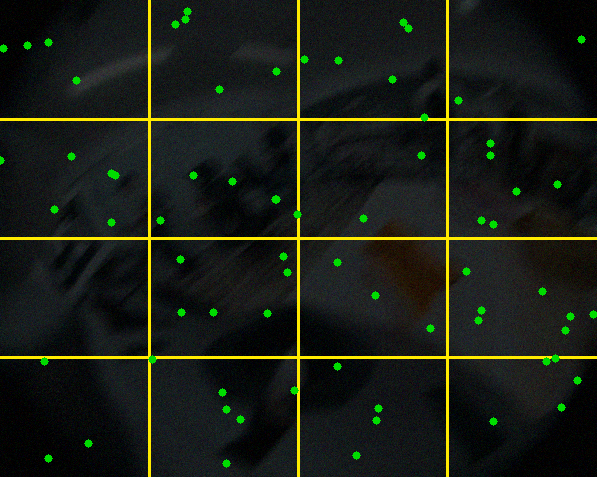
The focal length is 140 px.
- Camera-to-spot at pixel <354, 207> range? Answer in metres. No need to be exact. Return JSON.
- {"result_m": 2.0}
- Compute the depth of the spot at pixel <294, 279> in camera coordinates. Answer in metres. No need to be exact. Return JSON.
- {"result_m": 1.3}
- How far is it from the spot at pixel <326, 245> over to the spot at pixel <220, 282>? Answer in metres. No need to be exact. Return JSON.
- {"result_m": 1.3}
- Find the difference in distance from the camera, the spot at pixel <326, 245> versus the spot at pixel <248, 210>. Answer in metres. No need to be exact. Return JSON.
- {"result_m": 0.2}
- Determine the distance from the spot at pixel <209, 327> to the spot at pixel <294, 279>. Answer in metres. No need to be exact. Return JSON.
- {"result_m": 1.2}
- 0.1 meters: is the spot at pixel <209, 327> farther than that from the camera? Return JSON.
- {"result": false}
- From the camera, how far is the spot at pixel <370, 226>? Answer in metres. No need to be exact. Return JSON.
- {"result_m": 0.3}
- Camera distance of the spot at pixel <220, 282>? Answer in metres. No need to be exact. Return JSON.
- {"result_m": 1.5}
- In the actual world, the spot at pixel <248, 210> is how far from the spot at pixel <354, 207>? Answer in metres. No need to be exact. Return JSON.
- {"result_m": 1.5}
